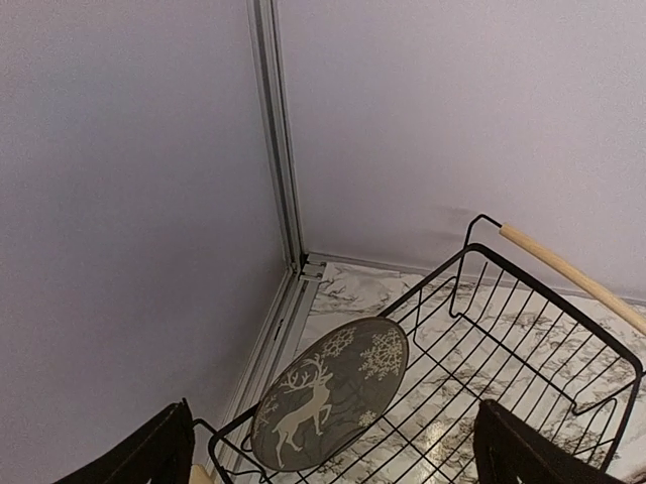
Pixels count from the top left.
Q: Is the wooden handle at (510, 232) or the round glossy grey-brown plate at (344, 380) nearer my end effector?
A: From the fingertips, the nearer of the wooden handle at (510, 232) and the round glossy grey-brown plate at (344, 380) is the round glossy grey-brown plate.
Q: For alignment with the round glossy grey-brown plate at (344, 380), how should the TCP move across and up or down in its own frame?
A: The alignment correction needed for the round glossy grey-brown plate at (344, 380) in gripper coordinates is 1.5 cm right and 19.3 cm down.
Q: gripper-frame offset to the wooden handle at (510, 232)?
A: Using the gripper's own axes, the move from the fingertips to the wooden handle at (510, 232) is 23.5 cm right, 6.2 cm down and 31.5 cm forward.
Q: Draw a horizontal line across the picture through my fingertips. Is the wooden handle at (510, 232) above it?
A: Yes.
